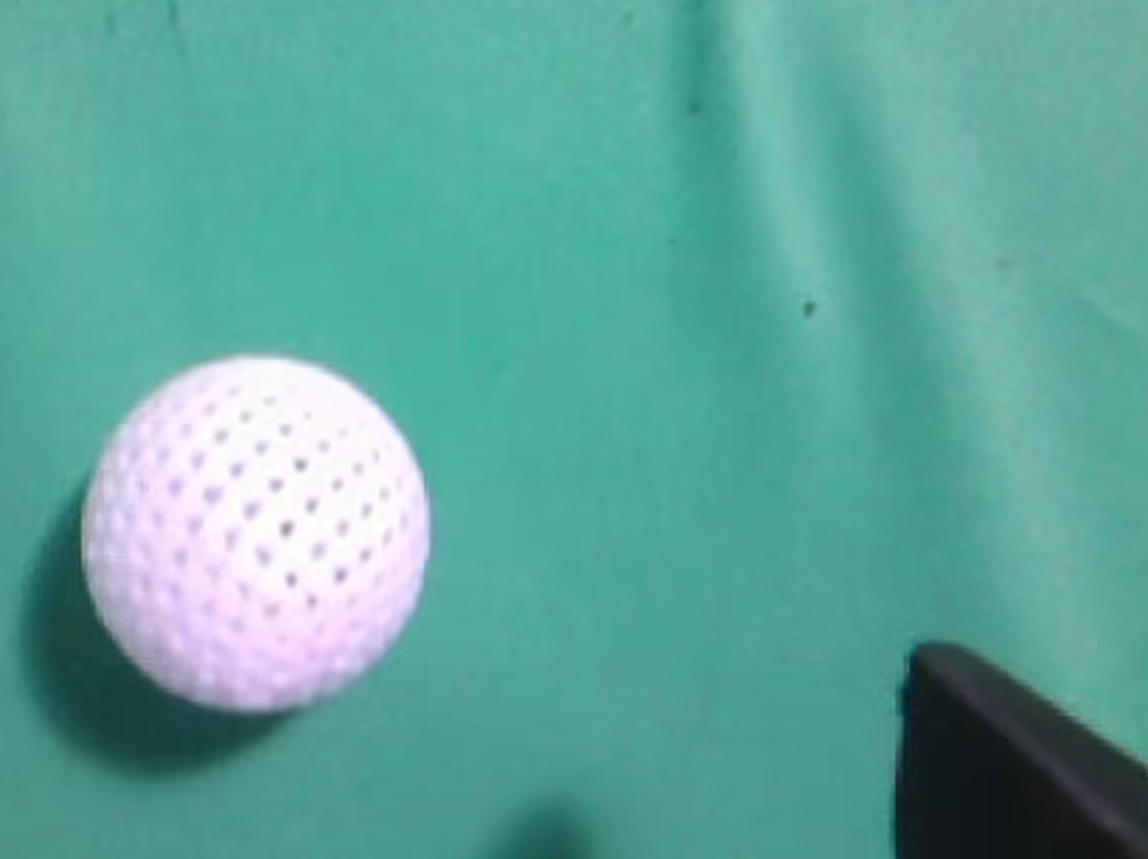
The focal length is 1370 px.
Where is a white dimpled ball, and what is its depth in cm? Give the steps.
Location: (256, 503)
Opposite edges: (255, 357), (255, 711)
Span in the image = 711 - 357 = 354 px
Real span ~ 3.9 cm
Depth = focal length * real span / span in the image = 1370 * 3.9 / 354 = 15.1 cm
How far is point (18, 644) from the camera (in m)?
0.182
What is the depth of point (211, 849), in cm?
18.3
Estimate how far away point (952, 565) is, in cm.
18.0
